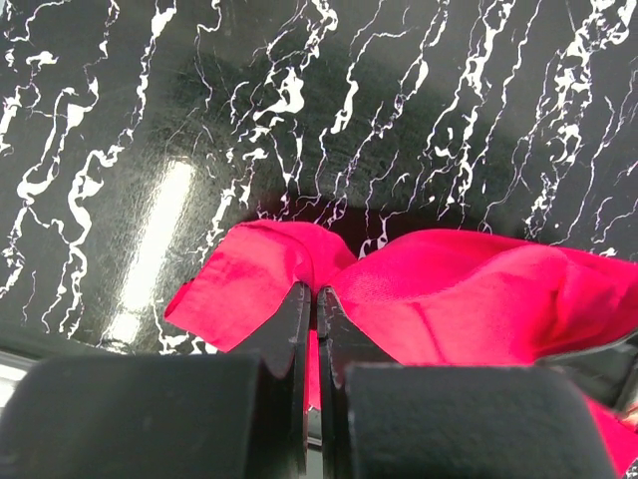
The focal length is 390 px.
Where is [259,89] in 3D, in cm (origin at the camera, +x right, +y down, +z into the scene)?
(-5.5, -14.0, 35.3)

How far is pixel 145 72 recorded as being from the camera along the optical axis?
13.15 inches

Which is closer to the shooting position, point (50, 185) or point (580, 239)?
point (50, 185)

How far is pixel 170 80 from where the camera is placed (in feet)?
1.11

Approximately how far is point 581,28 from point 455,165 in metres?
0.19

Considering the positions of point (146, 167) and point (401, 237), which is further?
point (401, 237)

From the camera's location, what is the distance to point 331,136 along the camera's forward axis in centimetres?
37.1

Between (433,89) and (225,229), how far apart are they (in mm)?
244

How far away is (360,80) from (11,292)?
0.37m

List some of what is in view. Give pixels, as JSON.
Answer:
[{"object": "red cloth", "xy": [459, 299]}]

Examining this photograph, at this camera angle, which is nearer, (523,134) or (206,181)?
(206,181)

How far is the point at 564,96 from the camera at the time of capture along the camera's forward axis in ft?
1.33

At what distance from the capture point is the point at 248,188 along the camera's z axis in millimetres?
366

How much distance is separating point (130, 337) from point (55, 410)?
1.258 feet

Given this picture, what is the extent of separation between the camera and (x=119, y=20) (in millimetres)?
324

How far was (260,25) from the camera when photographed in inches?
13.55

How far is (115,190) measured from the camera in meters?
0.35

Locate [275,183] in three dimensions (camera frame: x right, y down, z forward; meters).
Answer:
(-0.043, -0.057, 0.370)
